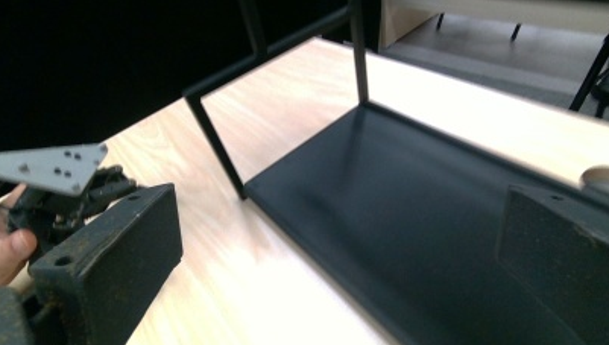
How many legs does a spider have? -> A spider has eight legs.
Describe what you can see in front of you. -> A black rack with a flat dark shelf and thin upright posts stands on a pale table, with dark gripper fingers at the lower edges and part of a hand holding something on the left.
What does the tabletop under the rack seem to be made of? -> Light-coloured wood or wood laminate
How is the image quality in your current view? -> The picture is slightly soft and grainy, with some bright, washed-out areas on the table.
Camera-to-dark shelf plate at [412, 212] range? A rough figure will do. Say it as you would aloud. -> twenty-seven centimetres
